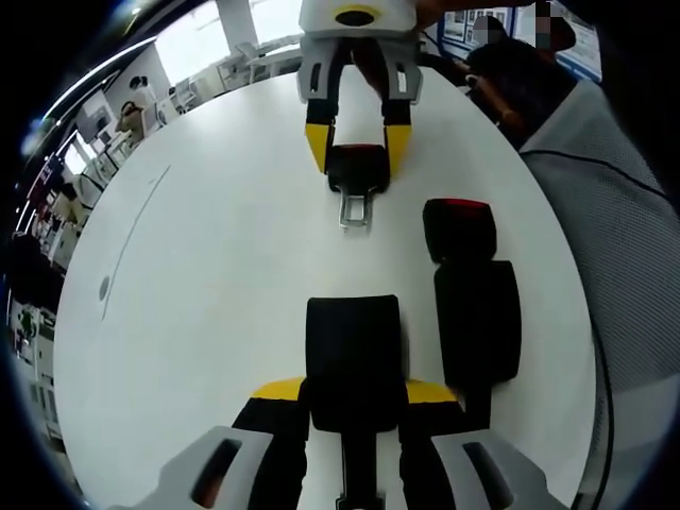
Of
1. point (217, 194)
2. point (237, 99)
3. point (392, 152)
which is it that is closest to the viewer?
point (392, 152)

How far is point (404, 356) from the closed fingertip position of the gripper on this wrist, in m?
0.038

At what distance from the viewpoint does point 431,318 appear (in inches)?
5.70

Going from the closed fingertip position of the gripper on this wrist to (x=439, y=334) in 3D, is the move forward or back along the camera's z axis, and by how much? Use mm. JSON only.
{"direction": "forward", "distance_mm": 24}

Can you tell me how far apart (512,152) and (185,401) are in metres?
0.467

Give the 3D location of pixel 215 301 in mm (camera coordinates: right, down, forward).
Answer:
(-111, 24, 161)

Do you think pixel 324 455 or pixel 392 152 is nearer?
pixel 324 455

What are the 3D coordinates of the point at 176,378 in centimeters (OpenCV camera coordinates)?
(-14.7, 9.1, 13.4)

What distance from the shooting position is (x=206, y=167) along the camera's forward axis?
247mm

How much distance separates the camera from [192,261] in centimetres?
18.0

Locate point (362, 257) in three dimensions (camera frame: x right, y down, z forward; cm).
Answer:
(1.0, -1.0, 16.8)

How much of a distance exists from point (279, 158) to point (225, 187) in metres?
0.071

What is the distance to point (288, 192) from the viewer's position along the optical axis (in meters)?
0.203

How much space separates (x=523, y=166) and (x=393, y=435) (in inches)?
13.10

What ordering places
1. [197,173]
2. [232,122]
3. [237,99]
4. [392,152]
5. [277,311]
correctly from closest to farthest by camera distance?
[277,311], [392,152], [197,173], [232,122], [237,99]

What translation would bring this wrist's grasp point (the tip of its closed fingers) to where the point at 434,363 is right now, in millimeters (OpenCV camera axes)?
(52, 2, 16)

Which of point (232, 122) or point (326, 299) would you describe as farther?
point (232, 122)

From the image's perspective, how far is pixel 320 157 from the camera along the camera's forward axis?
18.6cm

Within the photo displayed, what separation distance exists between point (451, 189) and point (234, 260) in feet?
0.687

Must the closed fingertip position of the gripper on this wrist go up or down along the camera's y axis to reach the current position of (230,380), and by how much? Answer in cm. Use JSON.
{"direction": "down", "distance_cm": 2.1}

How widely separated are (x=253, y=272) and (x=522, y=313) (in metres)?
0.218

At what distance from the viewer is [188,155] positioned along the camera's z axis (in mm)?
278

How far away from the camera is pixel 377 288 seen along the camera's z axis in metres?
0.157

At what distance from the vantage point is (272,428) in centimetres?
6.1

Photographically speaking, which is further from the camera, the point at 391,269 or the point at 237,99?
the point at 237,99

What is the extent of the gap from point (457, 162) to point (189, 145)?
0.452m

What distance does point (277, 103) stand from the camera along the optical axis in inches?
12.63
